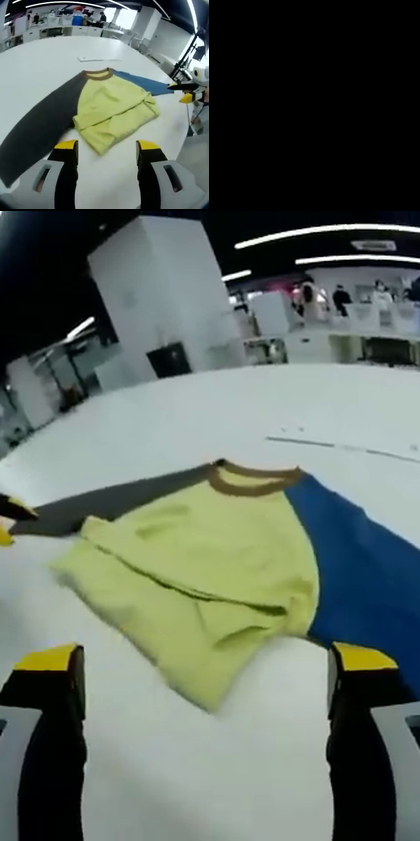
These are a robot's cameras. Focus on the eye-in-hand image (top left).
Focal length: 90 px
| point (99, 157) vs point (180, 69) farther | Point (180, 69) |
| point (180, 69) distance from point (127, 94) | 0.814 meters |
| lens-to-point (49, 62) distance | 0.345 meters |
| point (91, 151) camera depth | 0.184 meters |
